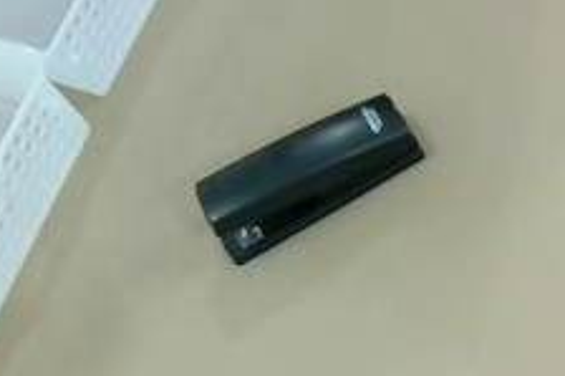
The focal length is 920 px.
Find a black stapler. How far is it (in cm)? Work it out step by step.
Position in the image: (268, 195)
Endpoints: (212, 227), (402, 118)
Span in the image = sqrt((402 - 212)^2 + (227 - 118)^2) = 219 px
Real span ≈ 11.2 cm
Depth = focal length * real span / span in the image = 920 * 11.2 / 219 = 47.1 cm
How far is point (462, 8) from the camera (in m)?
0.49
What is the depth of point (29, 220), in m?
0.56
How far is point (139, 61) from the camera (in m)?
0.59
